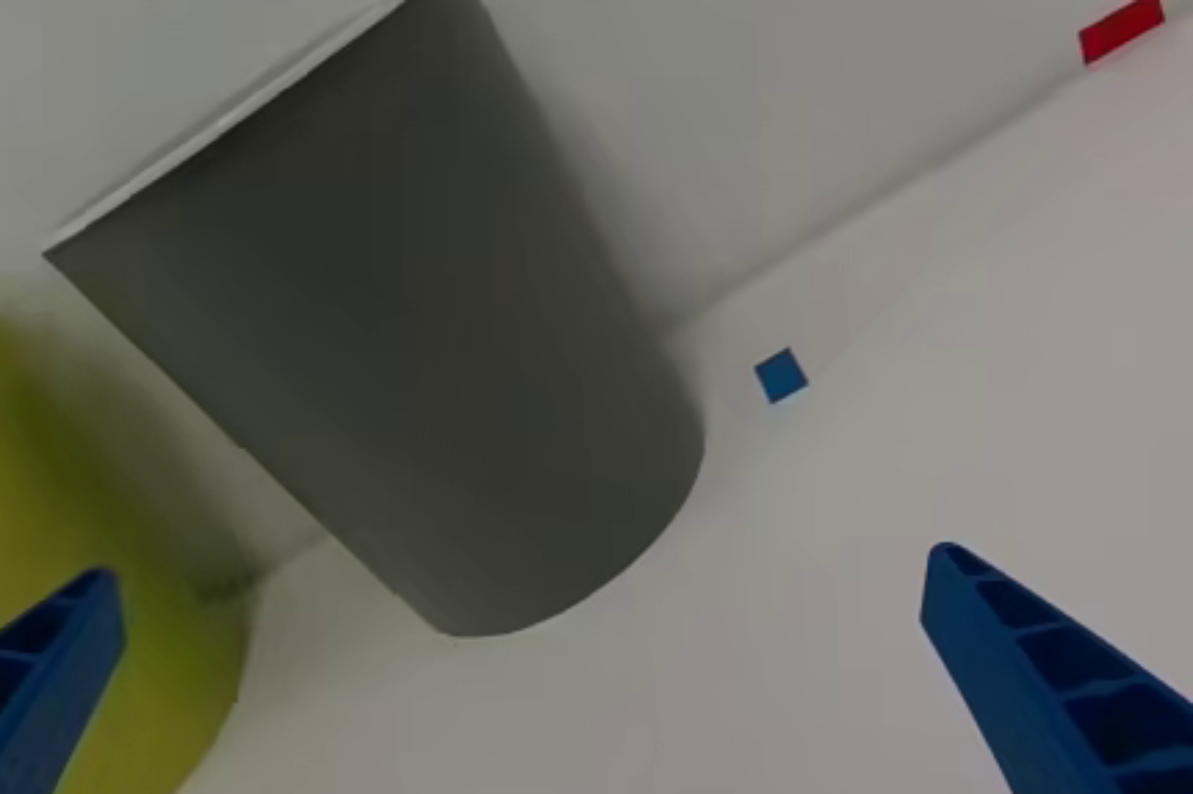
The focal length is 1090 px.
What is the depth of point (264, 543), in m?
0.629
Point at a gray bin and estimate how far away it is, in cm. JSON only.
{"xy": [402, 286], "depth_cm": 37.1}
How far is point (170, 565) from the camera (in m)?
0.527
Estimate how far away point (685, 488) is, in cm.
44.8
